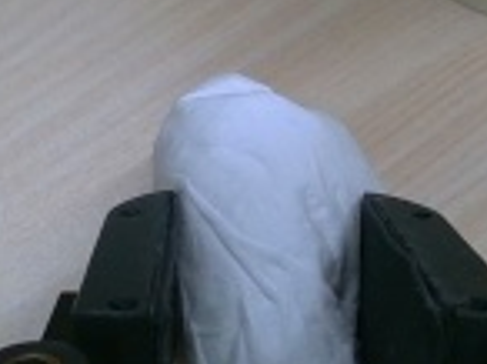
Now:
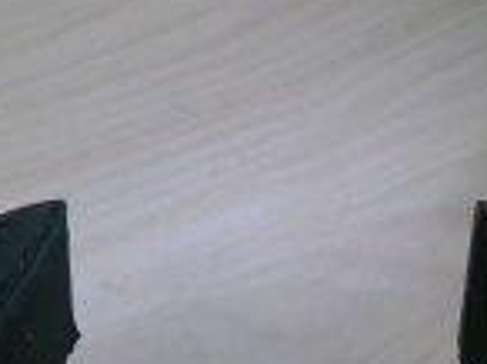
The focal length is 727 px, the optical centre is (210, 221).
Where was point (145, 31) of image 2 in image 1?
out of view
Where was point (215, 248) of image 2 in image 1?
out of view
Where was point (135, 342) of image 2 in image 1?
out of view
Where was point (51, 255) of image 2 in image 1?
on the gripper
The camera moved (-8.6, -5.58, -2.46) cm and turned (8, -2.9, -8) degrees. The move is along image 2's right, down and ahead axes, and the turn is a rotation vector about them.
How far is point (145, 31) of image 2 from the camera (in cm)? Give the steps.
Same point in image 1: out of view, so can't triangulate
Depth ≈ 24.7 cm
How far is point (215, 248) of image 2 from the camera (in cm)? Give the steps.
Same point in image 1: out of view, so can't triangulate
Depth ≈ 20.4 cm
